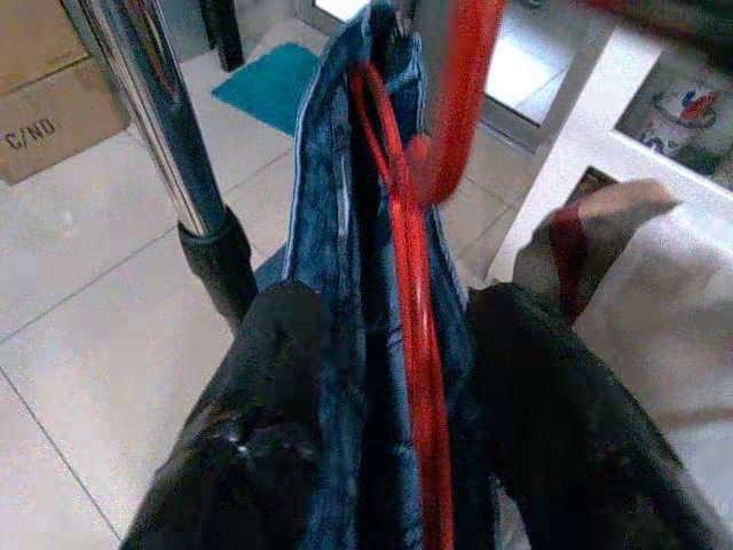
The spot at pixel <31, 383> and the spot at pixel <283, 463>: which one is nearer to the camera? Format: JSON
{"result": "spot at pixel <283, 463>"}
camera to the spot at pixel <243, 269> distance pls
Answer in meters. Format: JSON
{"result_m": 0.258}
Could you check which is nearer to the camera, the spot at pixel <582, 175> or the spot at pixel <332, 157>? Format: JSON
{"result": "spot at pixel <332, 157>"}
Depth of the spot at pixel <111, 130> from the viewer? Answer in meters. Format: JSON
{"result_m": 1.135}
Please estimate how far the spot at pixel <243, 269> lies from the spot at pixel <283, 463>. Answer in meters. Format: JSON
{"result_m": 0.206}
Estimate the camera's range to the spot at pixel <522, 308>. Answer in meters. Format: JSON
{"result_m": 0.083}
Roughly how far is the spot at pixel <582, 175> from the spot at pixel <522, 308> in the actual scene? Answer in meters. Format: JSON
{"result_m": 0.707}
